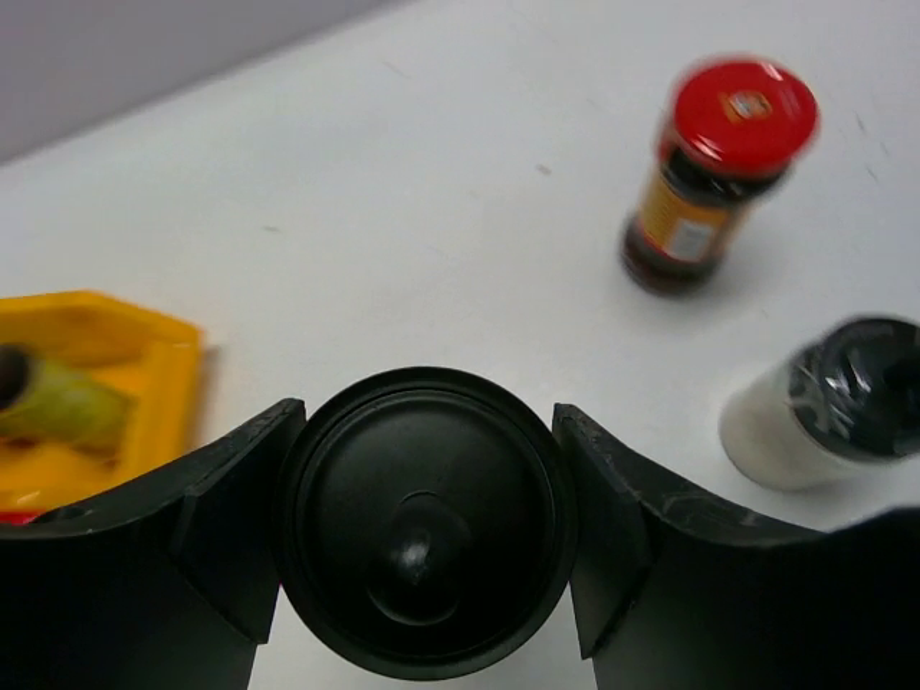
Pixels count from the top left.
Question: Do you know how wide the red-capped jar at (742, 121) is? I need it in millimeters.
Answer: 54mm.

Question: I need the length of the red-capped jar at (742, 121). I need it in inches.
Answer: 5.4in.

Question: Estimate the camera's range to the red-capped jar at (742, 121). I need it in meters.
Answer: 0.256m.

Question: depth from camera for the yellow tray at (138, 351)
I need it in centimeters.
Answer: 37.0cm.

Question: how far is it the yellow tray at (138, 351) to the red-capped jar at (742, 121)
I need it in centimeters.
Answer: 37.3cm.

